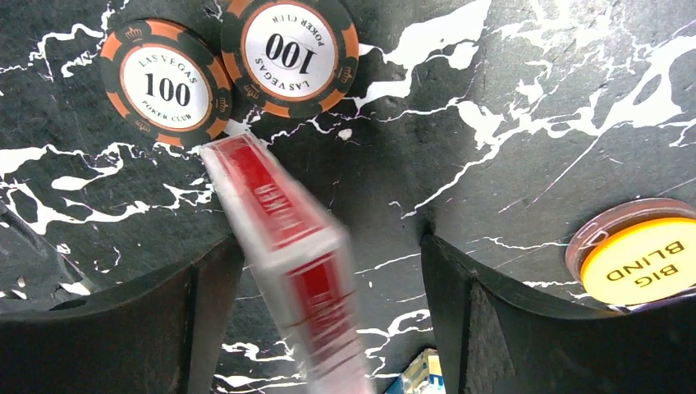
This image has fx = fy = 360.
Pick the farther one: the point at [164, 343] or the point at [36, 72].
the point at [36, 72]
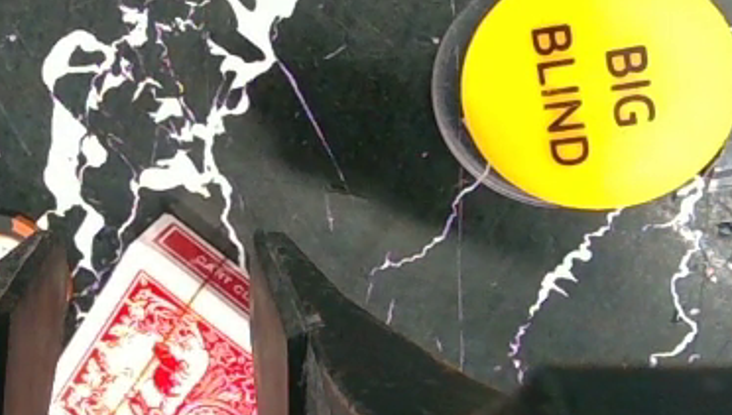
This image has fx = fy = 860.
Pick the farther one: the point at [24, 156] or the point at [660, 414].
the point at [24, 156]
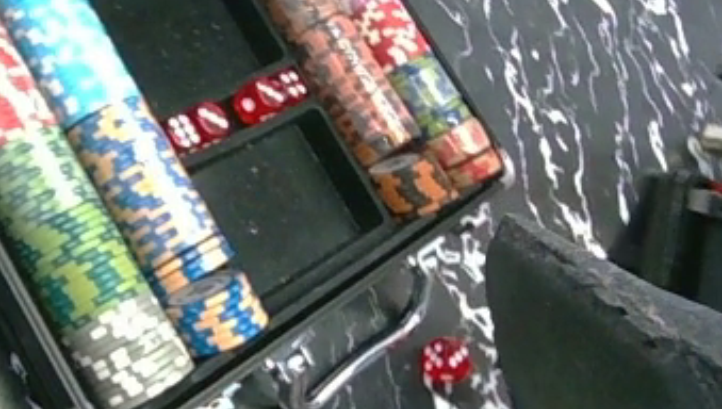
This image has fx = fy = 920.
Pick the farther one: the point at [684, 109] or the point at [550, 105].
the point at [684, 109]
